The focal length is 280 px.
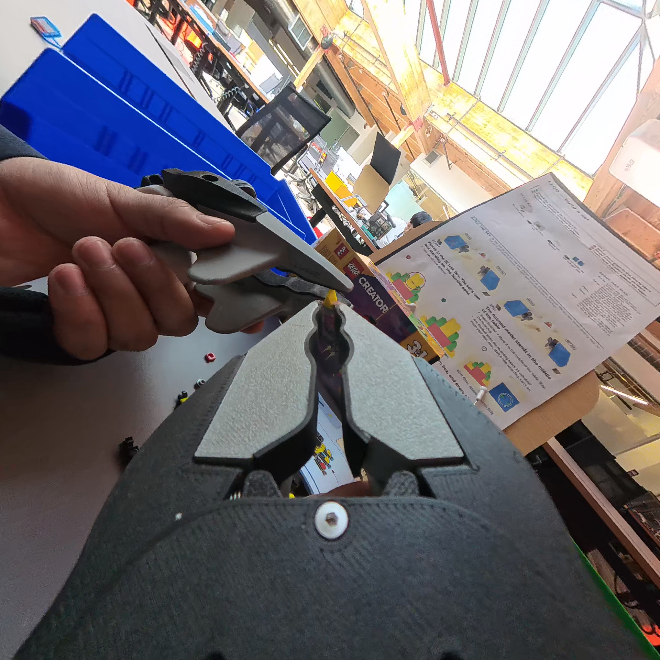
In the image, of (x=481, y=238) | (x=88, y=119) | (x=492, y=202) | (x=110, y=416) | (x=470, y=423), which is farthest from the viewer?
(x=492, y=202)

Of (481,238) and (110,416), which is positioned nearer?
(110,416)

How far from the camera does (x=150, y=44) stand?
3.311 feet

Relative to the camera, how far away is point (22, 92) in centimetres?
19.6

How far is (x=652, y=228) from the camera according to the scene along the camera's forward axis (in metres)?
3.742

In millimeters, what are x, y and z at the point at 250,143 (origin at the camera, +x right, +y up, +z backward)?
(-424, 998, -1481)

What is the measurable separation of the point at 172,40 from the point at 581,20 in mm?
6046

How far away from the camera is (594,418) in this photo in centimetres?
494.3

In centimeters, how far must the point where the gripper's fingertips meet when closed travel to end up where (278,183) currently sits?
43.5

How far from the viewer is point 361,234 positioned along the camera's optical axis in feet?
6.526

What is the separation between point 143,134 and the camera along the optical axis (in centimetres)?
23.5

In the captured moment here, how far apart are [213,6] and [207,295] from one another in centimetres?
727.6

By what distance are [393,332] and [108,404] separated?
0.255 meters

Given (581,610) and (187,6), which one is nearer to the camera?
(581,610)

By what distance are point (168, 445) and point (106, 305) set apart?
0.351 ft

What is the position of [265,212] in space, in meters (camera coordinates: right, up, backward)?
(-0.036, 0.065, -0.154)

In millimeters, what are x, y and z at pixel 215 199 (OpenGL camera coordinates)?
(-64, 73, -154)

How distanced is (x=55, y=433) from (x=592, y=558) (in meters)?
3.710

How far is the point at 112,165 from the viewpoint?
0.245 metres

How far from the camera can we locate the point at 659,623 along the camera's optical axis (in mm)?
1272

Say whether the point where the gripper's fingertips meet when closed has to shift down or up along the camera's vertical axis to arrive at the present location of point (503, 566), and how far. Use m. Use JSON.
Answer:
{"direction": "down", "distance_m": 0.052}

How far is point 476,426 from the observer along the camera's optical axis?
72 mm

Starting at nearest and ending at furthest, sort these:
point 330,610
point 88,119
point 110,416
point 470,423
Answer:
point 330,610 → point 470,423 → point 110,416 → point 88,119

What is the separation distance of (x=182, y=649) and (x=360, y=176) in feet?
8.164

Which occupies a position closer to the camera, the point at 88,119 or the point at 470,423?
the point at 470,423

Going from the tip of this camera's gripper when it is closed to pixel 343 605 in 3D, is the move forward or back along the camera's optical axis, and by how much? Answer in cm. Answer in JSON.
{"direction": "back", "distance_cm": 11.2}

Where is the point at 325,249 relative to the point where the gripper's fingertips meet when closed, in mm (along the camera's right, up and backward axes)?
(-6, 88, -196)
